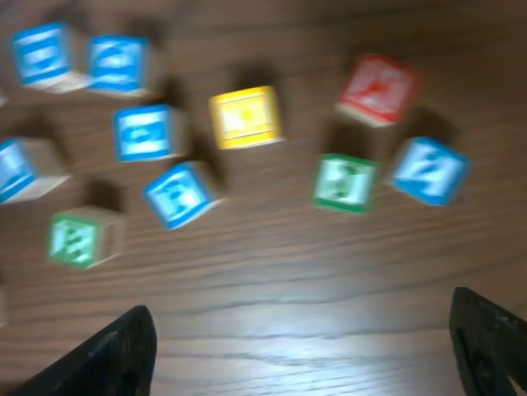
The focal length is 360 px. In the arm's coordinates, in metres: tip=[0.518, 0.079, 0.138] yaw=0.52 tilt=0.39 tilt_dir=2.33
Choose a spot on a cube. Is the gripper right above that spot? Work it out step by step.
Cube: pixel (24, 171)
Where the gripper would land: (313, 238)
Error right in the image ≈ -0.178 m
Error up in the image ≈ 0.043 m
Image right, in the arm's axes = (cos(yaw), sin(yaw)) = (cos(0.52), sin(0.52)) = (0.868, 0.497)
Image up, in the arm's axes = (-sin(yaw), cos(yaw)) = (-0.497, 0.868)
Move = error right × image right + error up × image up = -0.178 × (0.868, 0.497) + 0.043 × (-0.497, 0.868) = (-0.176, -0.051) m
New position = tip + move = (0.518, 0.079) + (-0.176, -0.051) = (0.342, 0.028) m
Distance to move = √((-0.176)² + (-0.051)²) = 0.183 m
Lined up (within 0.02 m)? 0.183 ≥ 0.02, so no
